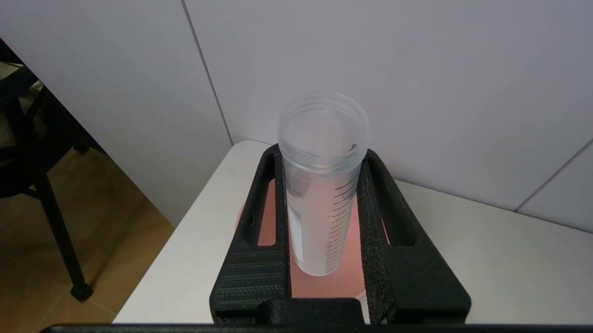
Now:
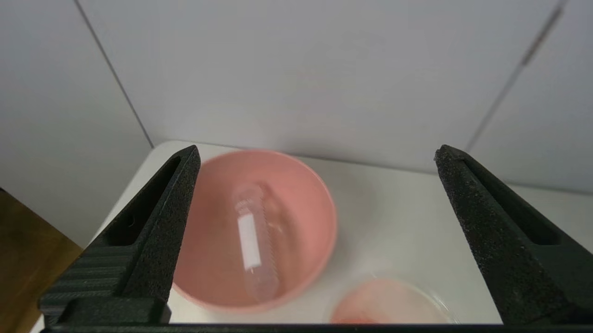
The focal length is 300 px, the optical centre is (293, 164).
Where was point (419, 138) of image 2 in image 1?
[489, 171]
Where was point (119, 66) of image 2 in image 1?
[215, 76]
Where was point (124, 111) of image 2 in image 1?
[213, 112]
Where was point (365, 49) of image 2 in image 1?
[444, 86]
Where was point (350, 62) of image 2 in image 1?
[427, 96]
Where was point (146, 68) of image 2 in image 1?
[237, 80]
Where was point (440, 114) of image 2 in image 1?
[515, 152]
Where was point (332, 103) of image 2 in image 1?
[403, 128]
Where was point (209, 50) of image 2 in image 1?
[294, 72]
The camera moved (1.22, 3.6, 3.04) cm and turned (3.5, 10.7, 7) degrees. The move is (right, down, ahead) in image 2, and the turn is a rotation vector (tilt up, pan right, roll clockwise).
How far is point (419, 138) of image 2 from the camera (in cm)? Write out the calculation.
In image 1: (489, 171)
Lens distortion: small
With the camera's turn undone = (489, 171) rotated by (-3.5, -10.7, -7) degrees = (418, 169)
Parallax in y = 169 − 138 = 31 px
Pixels from centre = 169 − 164 = 5 px
Depth = (focal length × move down − pixels from centre × move ahead) ÷ parallax = (300 × 3.6 − 5 × 3.04) ÷ 31 = (1080 − 15.2) ÷ 31 = 1064.8 ÷ 31 = 34.3 cm
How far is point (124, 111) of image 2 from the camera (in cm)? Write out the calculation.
In image 1: (213, 112)
Lens distortion: small
With the camera's turn undone = (213, 112) rotated by (-3.5, -10.7, -7) degrees = (145, 142)
Parallax in y = 142 − 111 = 31 px
Pixels from centre = 142 − 164 = -22 px
Depth = (focal length × move down − pixels from centre × move ahead) ÷ parallax = (300 × 3.6 − (-22) × 3.04) ÷ 31 = (1080 − (-66.88)) ÷ 31 = 1146.88 ÷ 31 = 37.0 cm
